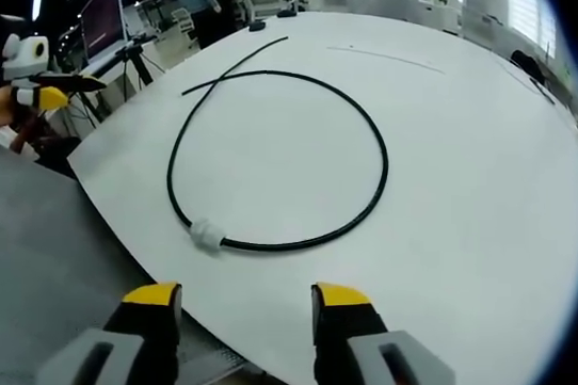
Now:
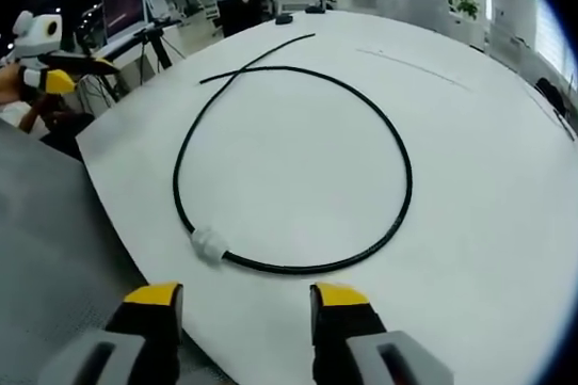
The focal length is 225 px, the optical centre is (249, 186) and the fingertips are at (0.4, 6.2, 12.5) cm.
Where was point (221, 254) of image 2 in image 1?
[218, 241]
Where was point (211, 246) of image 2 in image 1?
[209, 235]
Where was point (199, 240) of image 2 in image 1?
[198, 230]
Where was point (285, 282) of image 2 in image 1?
[280, 259]
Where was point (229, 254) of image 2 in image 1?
[226, 240]
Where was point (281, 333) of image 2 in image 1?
[281, 317]
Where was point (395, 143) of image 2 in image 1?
[370, 131]
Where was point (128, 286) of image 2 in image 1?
[130, 286]
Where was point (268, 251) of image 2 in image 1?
[261, 233]
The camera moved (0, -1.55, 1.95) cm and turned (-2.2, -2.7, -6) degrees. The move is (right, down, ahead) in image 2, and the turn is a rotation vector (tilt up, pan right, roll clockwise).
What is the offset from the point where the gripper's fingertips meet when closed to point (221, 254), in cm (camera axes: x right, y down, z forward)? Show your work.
Same point in image 1: (218, 241)
Lens distortion: small
Corrected for the turn = (218, 241) rotated by (2.2, 2.7, 6) degrees = (224, 229)
Parallax in y = 229 - 254 = -25 px
Pixels from centre = 229 - 186 = 43 px
Depth = (focal length · move down - pixels from centre · move ahead) / parallax = (225 · (-1.55) - 43 · 1.95) / (-25) = (-348.75 - 83.85) / (-25) = -432.6 / (-25) = 17.3 cm
Right of the camera ≈ -2.3 cm
Down from the camera ≈ 5.4 cm
Offset = (right, down, depth) - fingertips = (-2.3, 5.4, 17.3) - (0.4, 6.2, 12.5) = (-2.7, -0.8, 4.8) cm
Is that point where the fingertips would close? no
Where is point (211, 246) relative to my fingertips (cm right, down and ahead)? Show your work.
Same point in image 1: (209, 235)
Lens distortion: small
Corrected for the turn = (209, 235) rotated by (2.2, 2.7, 6) degrees = (216, 222)
Parallax in y = 222 - 246 = -24 px
Pixels from centre = 222 - 186 = 36 px
Depth = (focal length · move down - pixels from centre · move ahead) / parallax = (225 · (-1.55) - 36 · 1.95) / (-24) = (-348.75 - 70.2) / (-24) = -418.95 / (-24) = 17.5 cm
Right of the camera ≈ -3.1 cm
Down from the camera ≈ 4.8 cm
Offset = (right, down, depth) - fingertips = (-3.1, 4.8, 17.5) - (0.4, 6.2, 12.5) = (-3.5, -1.4, 5.0) cm
Is that point where the fingertips would close? no
